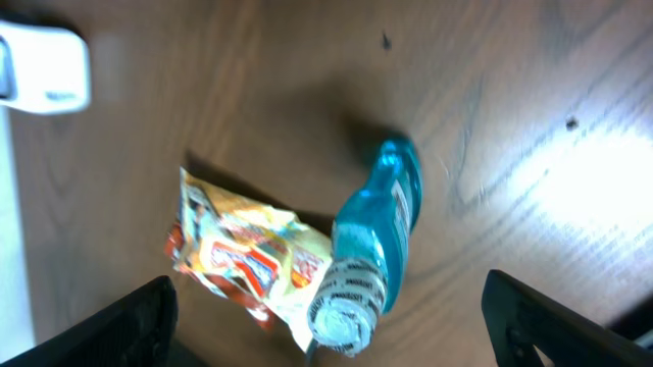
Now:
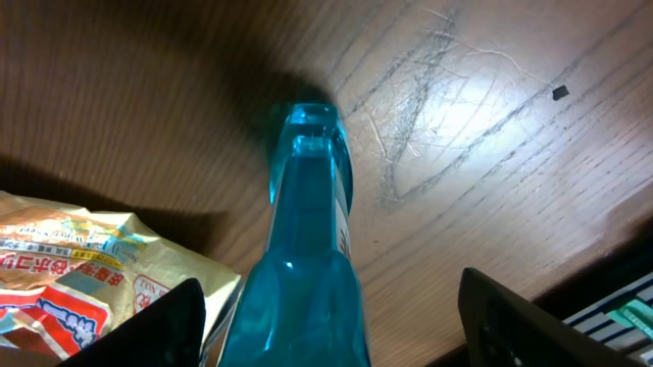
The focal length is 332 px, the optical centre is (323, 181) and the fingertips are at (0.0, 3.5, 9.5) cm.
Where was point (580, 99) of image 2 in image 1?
[590, 129]
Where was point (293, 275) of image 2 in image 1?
[369, 197]
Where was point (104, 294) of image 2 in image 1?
[277, 256]
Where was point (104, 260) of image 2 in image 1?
[278, 239]
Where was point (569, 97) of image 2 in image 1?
[581, 128]
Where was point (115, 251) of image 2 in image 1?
[284, 233]
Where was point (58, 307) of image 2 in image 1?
[255, 260]
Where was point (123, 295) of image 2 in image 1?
[287, 258]
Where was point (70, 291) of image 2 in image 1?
[262, 252]
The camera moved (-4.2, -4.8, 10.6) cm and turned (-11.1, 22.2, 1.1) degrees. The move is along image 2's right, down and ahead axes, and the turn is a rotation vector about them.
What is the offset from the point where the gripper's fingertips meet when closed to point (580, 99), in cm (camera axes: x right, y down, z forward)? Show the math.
Same point in image 1: (590, 129)
Lens distortion: small
Corrected for the turn = (590, 129) rotated by (11.1, -22.2, -1.1) degrees = (427, 73)
Shift in x = 427 − 580 = -153 px
Pixels from centre = 427 − 323 = 104 px
Depth = (focal length × move right − pixels from centre × move ahead) ÷ shift = (332 × (-4.2) − 104 × 10.6) ÷ (-153) = (-1394.4 − 1102.4) ÷ (-153) = -2496.8 ÷ (-153) = 16.3 cm
Right of the camera ≈ 12.8 cm
Down from the camera ≈ -4.1 cm
Offset = (right, down, depth) − fingertips = (12.8, -4.1, 16.3) − (0.0, 3.5, 9.5) = (12.8, -7.6, 6.8) cm
Between the fingers? no
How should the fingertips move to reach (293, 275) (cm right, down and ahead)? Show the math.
Same point in image 1: (369, 197)
Lens distortion: small
Corrected for the turn = (369, 197) rotated by (11.1, -22.2, -1.1) degrees = (237, 131)
Shift in y = 131 − 275 = -144 px
Pixels from centre = 131 − 181 = -50 px
Depth = (focal length × move down − pixels from centre × move ahead) ÷ shift = (332 × (-4.8) − (-50) × 10.6) ÷ (-144) = (-1593.6 − (-530)) ÷ (-144) = -1063.6 ÷ (-144) = 7.4 cm
Right of the camera = (x − centre x) × depth ÷ focal length = (293 − 323) × 7.4 ÷ 332 = -0.7 cm
Down from the camera = (y − centre y) × depth ÷ focal length = (275 − 181) × 7.4 ÷ 332 = 2.1 cm
Offset = (right, down, depth) − fingertips = (-0.7, 2.1, 7.4) − (0.0, 3.5, 9.5) = (-0.7, -1.4, -2.1) cm
Between the fingers? no
